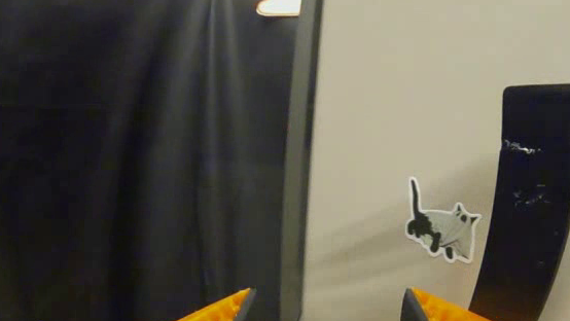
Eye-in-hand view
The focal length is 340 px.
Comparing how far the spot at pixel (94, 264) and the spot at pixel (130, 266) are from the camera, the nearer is the spot at pixel (94, 264).
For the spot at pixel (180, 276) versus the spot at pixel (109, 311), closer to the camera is the spot at pixel (109, 311).
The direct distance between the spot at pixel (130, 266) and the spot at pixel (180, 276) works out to 131mm.
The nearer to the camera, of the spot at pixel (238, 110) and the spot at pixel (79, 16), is the spot at pixel (79, 16).
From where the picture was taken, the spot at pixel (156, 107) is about 606mm away.
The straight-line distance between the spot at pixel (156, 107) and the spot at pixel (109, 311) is 454mm.
